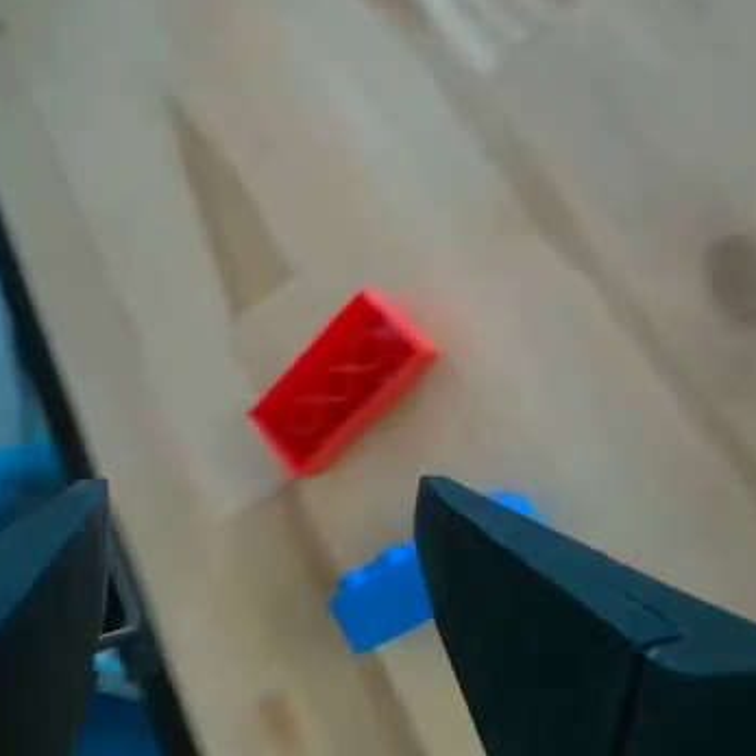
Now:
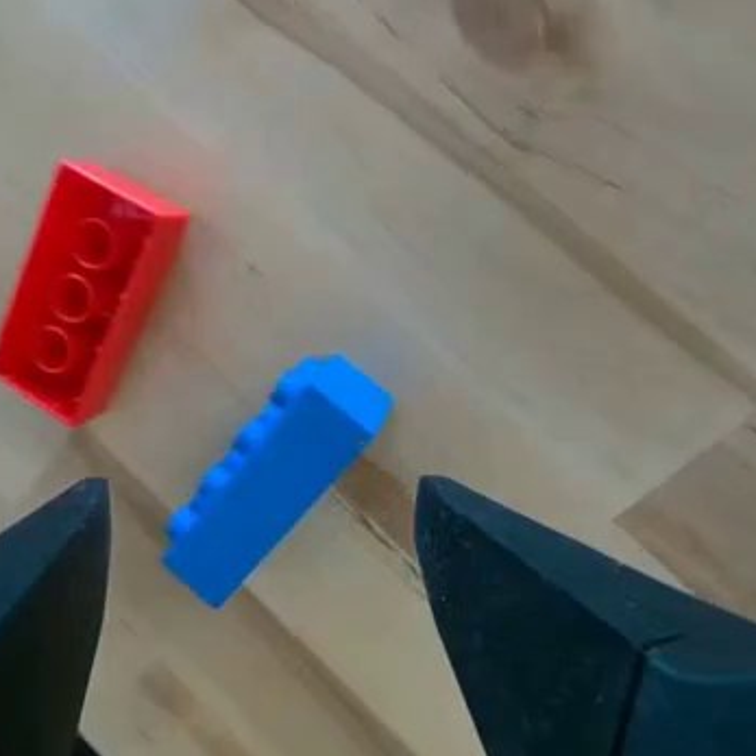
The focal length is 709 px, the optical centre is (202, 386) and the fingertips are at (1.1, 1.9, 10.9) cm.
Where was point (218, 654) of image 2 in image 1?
[330, 694]
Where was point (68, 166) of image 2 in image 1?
[365, 293]
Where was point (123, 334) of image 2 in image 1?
[359, 422]
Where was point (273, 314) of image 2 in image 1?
[480, 446]
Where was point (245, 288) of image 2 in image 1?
[464, 418]
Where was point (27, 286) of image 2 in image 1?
[300, 366]
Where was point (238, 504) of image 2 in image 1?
[404, 581]
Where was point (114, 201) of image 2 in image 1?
[388, 327]
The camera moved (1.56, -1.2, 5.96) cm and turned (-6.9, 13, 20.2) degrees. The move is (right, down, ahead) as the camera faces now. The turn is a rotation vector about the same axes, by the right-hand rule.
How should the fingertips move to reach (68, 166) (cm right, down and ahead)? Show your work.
Match in image 1: (365, 293)
Lens distortion: small
Corrected for the turn = (365, 293) rotated by (6.9, -13, -20.2) degrees = (149, 185)
Disparity in x = 149 − 68 = 81 px
Pixels from centre = 149 − 202 = -53 px
Depth = (focal length × move right − pixels from centre × move ahead) ÷ disparity = (709 × 1.56 − (-53) × 5.96) ÷ 81 = (1106.04 − (-315.88)) ÷ 81 = 1421.92 ÷ 81 = 17.6 cm
Right of the camera = (x − centre x) × depth ÷ focal length = (68 − 202) × 17.6 ÷ 709 = -3.3 cm
Down from the camera = (y − centre y) × depth ÷ focal length = (166 − 386) × 17.6 ÷ 709 = -5.5 cm
Offset = (right, down, depth) − fingertips = (-3.3, -5.5, 17.6) − (1.1, 1.9, 10.9) = (-4.4, -7.4, 6.7) cm
Between the fingers? no
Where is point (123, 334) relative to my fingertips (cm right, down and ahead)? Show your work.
Match in image 1: (359, 422)
Lens distortion: small
Corrected for the turn = (359, 422) rotated by (6.9, -13, -20.2) degrees = (187, 310)
Disparity in x = 187 − 123 = 64 px
Pixels from centre = 187 − 202 = -15 px
Depth = (focal length × move right − pixels from centre × move ahead) ÷ disparity = (709 × 1.56 − (-15) × 5.96) ÷ 64 = (1106.04 − (-89.4)) ÷ 64 = 1195.44 ÷ 64 = 18.7 cm
Right of the camera = (x − centre x) × depth ÷ focal length = (123 − 202) × 18.7 ÷ 709 = -2.1 cm
Down from the camera = (y − centre y) × depth ÷ focal length = (334 − 386) × 18.7 ÷ 709 = -1.4 cm
Offset = (right, down, depth) − fingertips = (-2.1, -1.4, 18.7) − (1.1, 1.9, 10.9) = (-3.2, -3.3, 7.8) cm
Between the fingers? no
